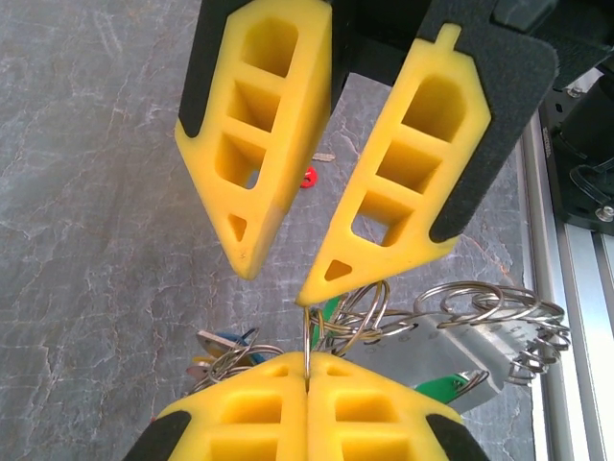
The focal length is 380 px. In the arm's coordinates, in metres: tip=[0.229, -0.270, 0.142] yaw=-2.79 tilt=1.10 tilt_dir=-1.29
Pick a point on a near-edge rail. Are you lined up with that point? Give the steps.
Near-edge rail: at (576, 288)
Spot straight below the gripper: (278, 445)
Gap right in the picture: about 0.217 m
Gap up in the picture: about 0.105 m
Picture right, in the arm's axes = (cos(yaw), sin(yaw)) = (cos(-2.79), sin(-2.79)) = (-0.939, -0.344)
Picture up, in the arm's axes = (-sin(yaw), cos(yaw)) = (0.344, -0.939)
Move = gap right * picture right + gap up * picture up = 0.217 * (-0.939, -0.344) + 0.105 * (0.344, -0.939) = (-0.168, -0.173) m
Target = tip + move = (0.229, -0.270) + (-0.168, -0.173) = (0.061, -0.443) m
Distance to move = sqrt((-0.168)^2 + (-0.173)^2) = 0.241 m
Lined up (within 0.02 m)? 0.241 >= 0.02, so no
